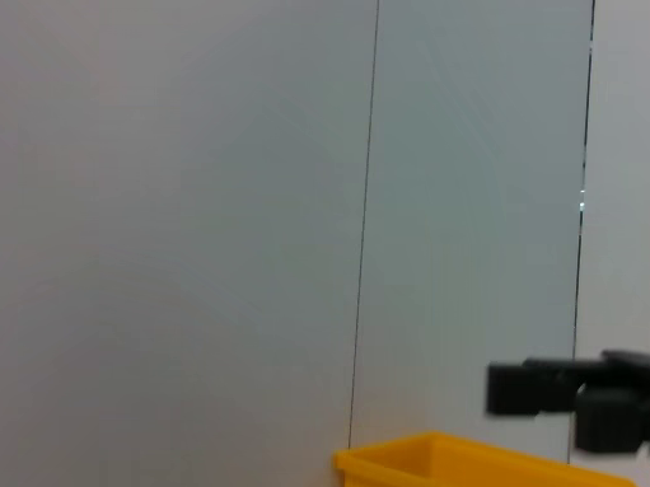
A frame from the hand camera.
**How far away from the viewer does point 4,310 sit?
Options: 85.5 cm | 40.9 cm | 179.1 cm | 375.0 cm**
40.9 cm

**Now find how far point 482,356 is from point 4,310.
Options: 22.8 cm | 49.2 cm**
49.2 cm

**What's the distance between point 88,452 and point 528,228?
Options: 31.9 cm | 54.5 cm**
54.5 cm

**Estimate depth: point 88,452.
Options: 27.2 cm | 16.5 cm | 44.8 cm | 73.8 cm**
44.8 cm

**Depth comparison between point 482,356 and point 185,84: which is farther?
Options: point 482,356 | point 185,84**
point 482,356

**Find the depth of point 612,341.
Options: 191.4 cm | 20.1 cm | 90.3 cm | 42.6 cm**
90.3 cm

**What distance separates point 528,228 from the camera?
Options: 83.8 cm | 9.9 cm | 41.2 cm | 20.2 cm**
83.8 cm

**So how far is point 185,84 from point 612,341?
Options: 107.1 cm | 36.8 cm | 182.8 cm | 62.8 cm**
62.8 cm

